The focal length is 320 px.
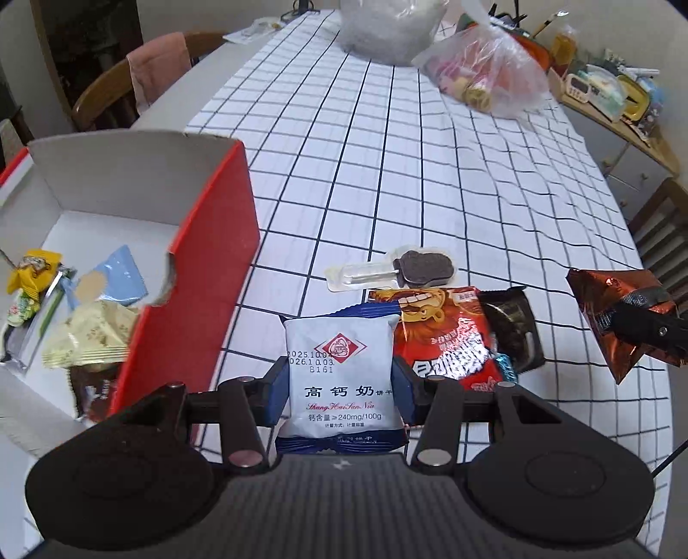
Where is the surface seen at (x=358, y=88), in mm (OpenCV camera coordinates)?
(29, -312, 439)

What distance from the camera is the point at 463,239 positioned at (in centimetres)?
30.1

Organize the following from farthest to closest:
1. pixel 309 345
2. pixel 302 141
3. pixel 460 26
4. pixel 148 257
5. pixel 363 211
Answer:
pixel 460 26 → pixel 302 141 → pixel 363 211 → pixel 148 257 → pixel 309 345

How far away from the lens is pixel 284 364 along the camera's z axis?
0.445ft

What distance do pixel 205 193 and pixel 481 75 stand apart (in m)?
0.488

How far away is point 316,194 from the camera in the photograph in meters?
0.311

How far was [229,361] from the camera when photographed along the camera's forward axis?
223 mm

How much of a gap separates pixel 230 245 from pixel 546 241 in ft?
1.080

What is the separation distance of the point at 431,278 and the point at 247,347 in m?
0.157

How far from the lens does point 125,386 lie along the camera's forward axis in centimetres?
11.0

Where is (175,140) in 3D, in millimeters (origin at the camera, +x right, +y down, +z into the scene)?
(-117, -103, 190)

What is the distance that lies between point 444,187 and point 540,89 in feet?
1.045

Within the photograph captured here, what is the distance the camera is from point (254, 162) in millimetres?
328

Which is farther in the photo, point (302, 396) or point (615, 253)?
point (615, 253)

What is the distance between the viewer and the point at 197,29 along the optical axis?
0.721 meters

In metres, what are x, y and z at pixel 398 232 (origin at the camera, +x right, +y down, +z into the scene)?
(0.054, -0.050, 0.296)

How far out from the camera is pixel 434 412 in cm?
8.0

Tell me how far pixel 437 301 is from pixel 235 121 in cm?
33.9

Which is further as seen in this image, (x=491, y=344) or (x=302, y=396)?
(x=491, y=344)

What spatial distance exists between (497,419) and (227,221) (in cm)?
18.2

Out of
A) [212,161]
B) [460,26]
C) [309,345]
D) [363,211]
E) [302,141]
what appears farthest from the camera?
[460,26]

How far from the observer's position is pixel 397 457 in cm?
6.1

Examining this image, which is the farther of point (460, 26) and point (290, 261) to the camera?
point (460, 26)
